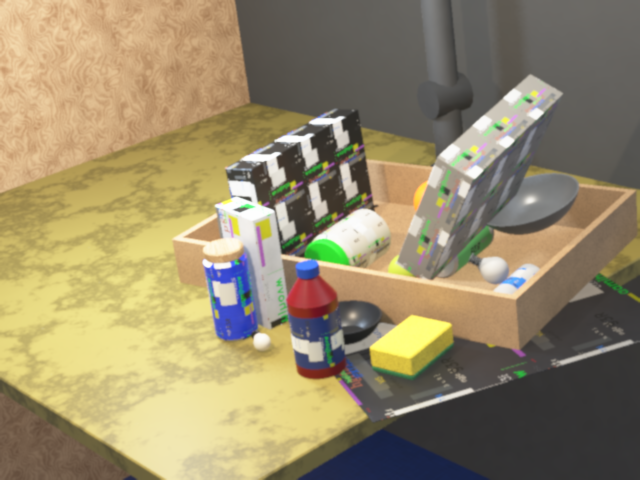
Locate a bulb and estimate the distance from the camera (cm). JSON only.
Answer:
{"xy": [491, 268], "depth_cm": 178.0}

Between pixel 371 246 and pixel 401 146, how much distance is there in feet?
1.977

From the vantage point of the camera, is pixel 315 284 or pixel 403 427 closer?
pixel 315 284

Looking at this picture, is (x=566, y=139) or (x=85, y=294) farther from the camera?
(x=566, y=139)

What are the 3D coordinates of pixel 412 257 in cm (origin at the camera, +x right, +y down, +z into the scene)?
(12.9, 2.4, 178.4)

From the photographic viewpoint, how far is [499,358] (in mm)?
1676

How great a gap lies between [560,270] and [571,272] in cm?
3.8

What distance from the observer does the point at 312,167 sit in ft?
6.603

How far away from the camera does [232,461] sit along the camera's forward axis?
60.15 inches

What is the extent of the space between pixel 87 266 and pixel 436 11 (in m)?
0.724

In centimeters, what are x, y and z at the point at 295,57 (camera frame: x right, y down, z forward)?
(-5.2, -39.1, 273.4)

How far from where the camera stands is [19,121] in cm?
254.4

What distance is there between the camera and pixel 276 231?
1.801 meters

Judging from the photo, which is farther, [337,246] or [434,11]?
[434,11]

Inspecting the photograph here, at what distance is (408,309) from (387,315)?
0.040 metres

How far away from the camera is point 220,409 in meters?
1.646

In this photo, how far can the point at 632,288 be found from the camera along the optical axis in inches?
88.12

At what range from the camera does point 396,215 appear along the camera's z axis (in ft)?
7.118

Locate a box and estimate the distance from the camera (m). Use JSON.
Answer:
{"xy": [259, 256], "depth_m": 1.792}
